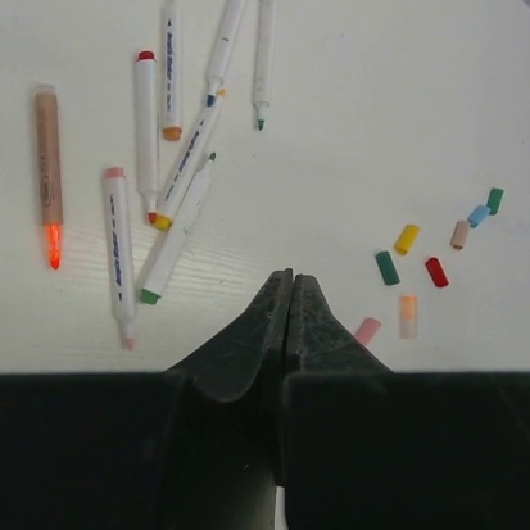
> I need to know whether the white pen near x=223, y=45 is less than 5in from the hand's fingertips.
No
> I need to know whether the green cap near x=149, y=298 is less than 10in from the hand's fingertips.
Yes
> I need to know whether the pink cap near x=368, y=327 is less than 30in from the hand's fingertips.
Yes
